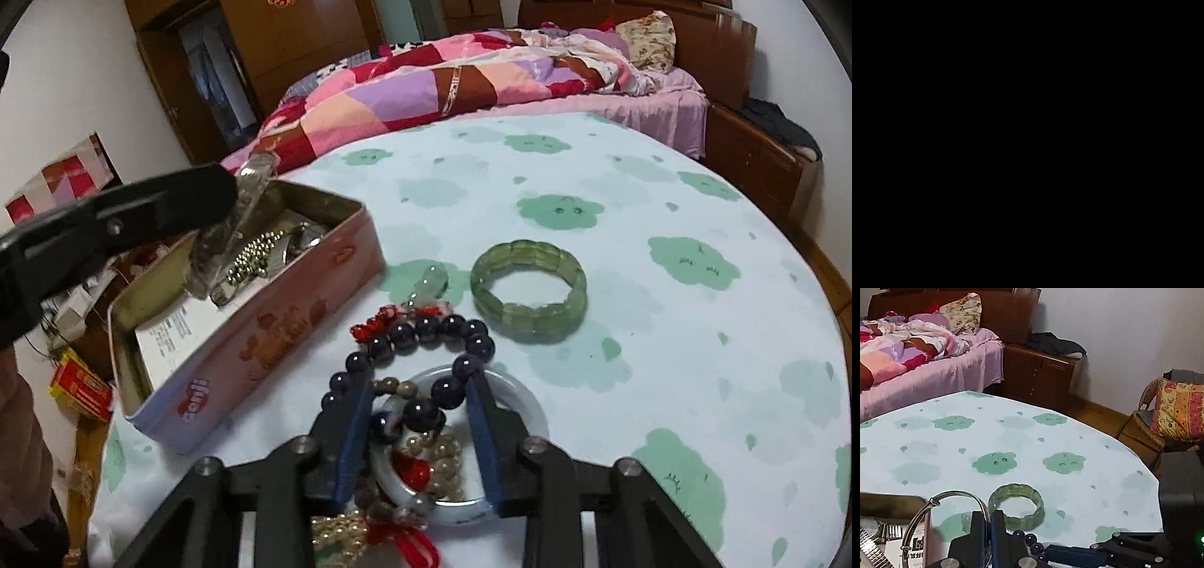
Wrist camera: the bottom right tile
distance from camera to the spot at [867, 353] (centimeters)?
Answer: 86 centimeters.
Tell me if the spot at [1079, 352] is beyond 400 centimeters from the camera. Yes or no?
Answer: No.
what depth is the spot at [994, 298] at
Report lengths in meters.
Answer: 1.62 meters.
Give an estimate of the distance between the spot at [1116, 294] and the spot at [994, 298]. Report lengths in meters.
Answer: 0.95 meters.
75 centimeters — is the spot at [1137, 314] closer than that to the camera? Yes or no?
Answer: No.
